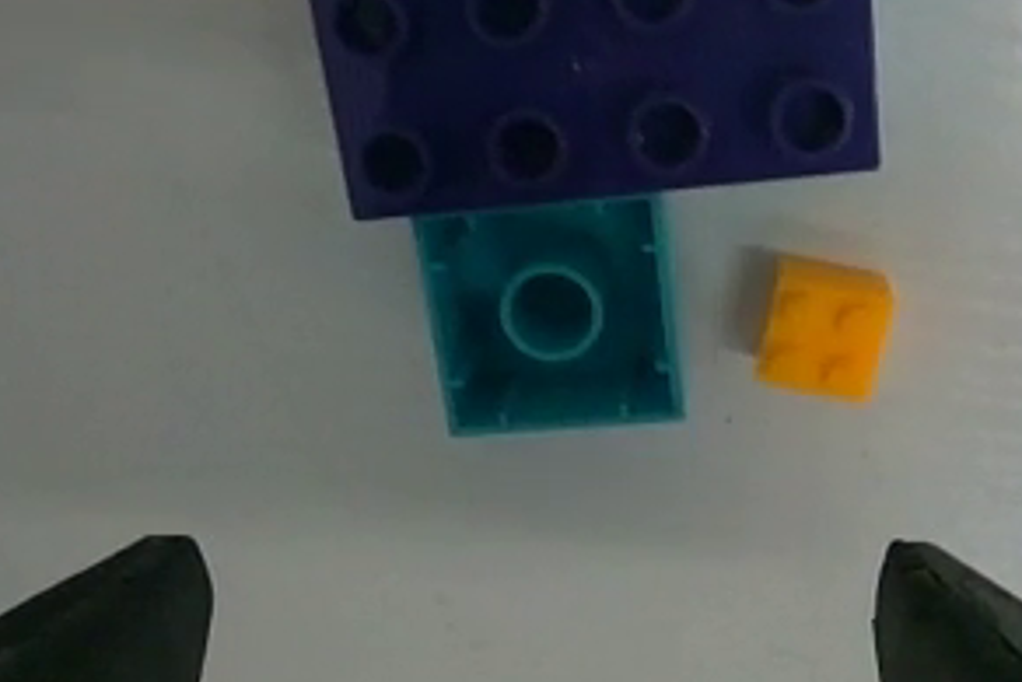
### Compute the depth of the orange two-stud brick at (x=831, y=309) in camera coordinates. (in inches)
around 7.5 in

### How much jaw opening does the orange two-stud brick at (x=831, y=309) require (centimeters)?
around 1.6 cm

